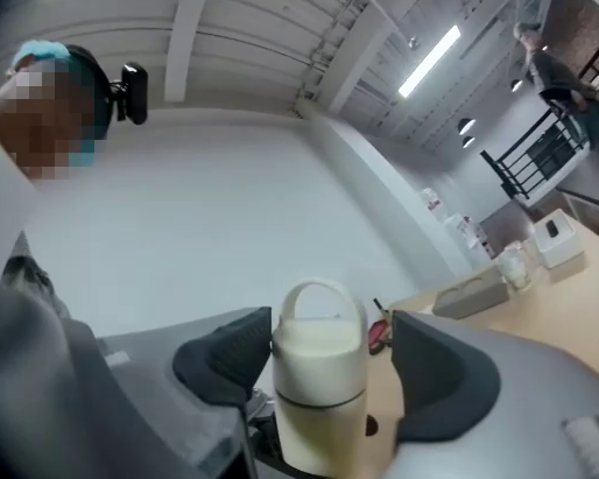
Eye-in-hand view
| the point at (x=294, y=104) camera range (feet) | 5.8 |
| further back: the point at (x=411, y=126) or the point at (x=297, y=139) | point at (x=411, y=126) |
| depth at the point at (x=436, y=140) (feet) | 12.5 |
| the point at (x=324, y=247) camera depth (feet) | 3.4 |
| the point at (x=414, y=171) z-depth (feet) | 8.6 |
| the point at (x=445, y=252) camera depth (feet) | 3.7 |
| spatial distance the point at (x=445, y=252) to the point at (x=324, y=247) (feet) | 3.4 |
